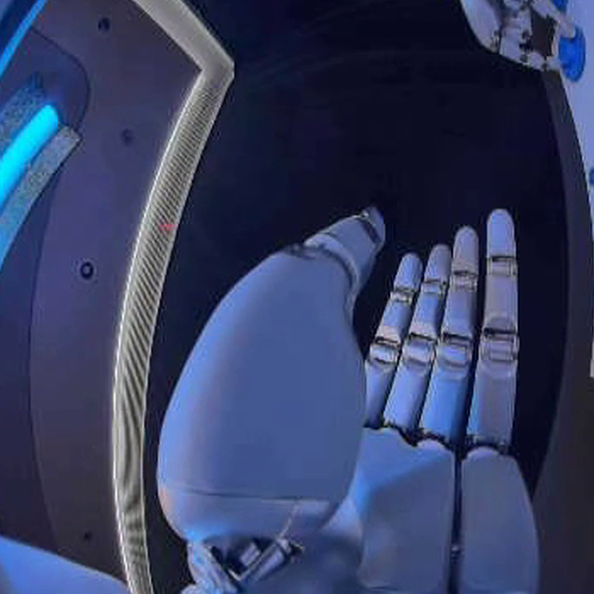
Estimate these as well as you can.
**What distance separates the point at (224, 262) from the camera?**
792 mm

**For this image, determine the depth of the point at (470, 94).**
449 mm

**From the point at (224, 262), how far is the point at (272, 106)?**
588 mm

**Estimate the camera's range to the point at (255, 123).**
907 mm

**Identify the one closer to the camera: the point at (272, 106) or the point at (299, 140).**
the point at (299, 140)

